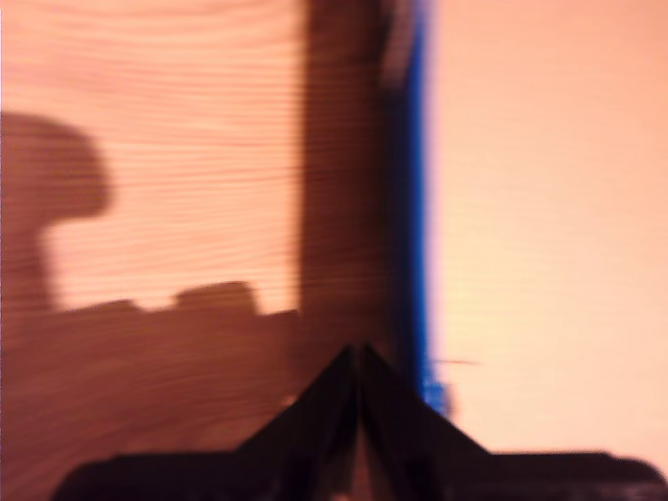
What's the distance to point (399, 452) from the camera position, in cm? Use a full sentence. In camera coordinates, point (399, 452) has a depth of 7.9 centimeters.
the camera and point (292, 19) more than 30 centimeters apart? No
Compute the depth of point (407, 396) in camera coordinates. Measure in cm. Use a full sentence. Point (407, 396) lies at roughly 9.9 centimeters from the camera.
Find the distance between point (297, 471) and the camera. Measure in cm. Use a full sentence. In camera coordinates, point (297, 471) has a depth of 6.5 centimeters.
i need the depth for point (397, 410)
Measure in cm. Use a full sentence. The camera is separated from point (397, 410) by 9.3 centimeters.
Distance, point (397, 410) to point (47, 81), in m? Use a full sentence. The distance of point (397, 410) from point (47, 81) is about 0.140 meters.
